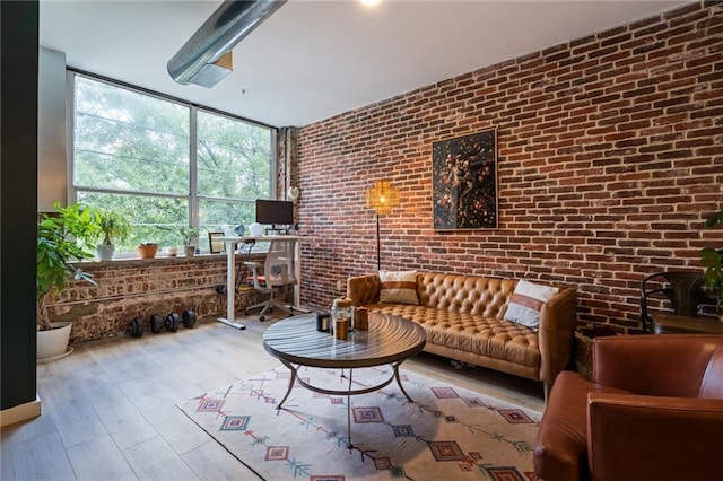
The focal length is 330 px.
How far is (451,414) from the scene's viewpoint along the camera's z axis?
220cm

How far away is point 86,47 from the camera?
10.4ft

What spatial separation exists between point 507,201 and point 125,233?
419 cm

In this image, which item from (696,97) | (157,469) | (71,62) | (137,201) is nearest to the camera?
(157,469)

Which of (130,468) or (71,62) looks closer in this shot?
(130,468)

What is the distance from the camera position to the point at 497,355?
8.25ft

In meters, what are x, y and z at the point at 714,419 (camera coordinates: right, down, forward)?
(1.05, 0.53, 0.97)

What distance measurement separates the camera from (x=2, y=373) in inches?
82.0

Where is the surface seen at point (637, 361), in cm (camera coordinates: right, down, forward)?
(136, 60, 161)

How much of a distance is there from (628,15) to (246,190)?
4.90 metres

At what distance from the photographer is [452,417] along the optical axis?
7.12ft

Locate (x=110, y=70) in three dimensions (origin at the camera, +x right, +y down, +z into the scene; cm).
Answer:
(-279, -189, 363)

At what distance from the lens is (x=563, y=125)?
9.80 ft

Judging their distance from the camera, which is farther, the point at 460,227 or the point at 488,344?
the point at 460,227

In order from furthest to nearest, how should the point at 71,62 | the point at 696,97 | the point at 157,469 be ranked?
the point at 71,62 → the point at 696,97 → the point at 157,469

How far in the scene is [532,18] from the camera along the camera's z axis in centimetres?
266

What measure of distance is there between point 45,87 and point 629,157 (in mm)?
5428

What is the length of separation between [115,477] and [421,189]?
139 inches

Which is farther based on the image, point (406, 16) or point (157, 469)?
point (406, 16)

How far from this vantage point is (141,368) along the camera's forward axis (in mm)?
2910

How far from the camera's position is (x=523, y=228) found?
10.6 feet

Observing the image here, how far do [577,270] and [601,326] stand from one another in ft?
1.64

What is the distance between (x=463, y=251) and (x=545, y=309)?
136 centimetres
